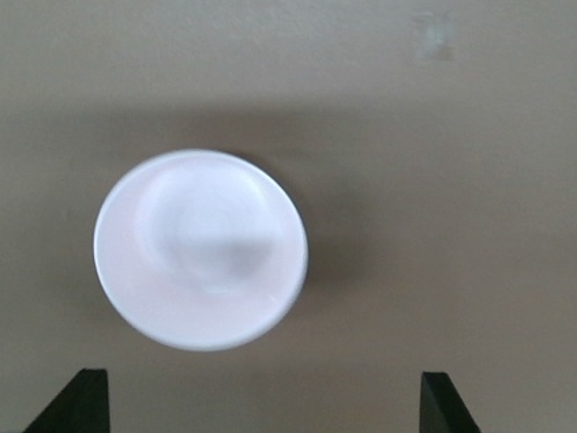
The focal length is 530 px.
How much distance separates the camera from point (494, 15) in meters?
0.30

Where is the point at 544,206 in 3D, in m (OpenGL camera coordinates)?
(0.168, 0.007, -0.342)

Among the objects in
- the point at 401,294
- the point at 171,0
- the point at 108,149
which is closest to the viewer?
the point at 171,0

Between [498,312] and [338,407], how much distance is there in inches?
5.14

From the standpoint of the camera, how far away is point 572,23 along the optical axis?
1.001ft

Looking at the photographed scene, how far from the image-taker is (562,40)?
308mm

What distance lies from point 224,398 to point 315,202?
0.512ft

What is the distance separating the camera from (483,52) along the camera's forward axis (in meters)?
0.31

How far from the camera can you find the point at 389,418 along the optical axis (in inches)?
15.26

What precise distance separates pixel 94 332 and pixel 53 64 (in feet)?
0.58

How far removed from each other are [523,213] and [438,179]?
0.206 feet

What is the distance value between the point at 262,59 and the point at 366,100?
6.7 centimetres

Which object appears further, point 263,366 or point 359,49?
point 263,366

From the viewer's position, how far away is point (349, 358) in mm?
373

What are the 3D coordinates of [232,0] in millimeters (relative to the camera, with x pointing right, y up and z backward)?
(-32, 124, -296)

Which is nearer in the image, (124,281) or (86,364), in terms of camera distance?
(124,281)

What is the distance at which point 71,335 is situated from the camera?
1.190ft

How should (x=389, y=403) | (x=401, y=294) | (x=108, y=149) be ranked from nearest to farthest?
(x=108, y=149)
(x=401, y=294)
(x=389, y=403)

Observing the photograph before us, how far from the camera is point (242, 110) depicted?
318mm

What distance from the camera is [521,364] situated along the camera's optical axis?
1.237 ft

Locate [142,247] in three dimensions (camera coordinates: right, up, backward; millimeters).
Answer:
(-92, -19, -336)

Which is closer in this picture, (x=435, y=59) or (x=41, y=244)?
(x=435, y=59)

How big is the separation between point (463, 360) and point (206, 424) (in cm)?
18.7
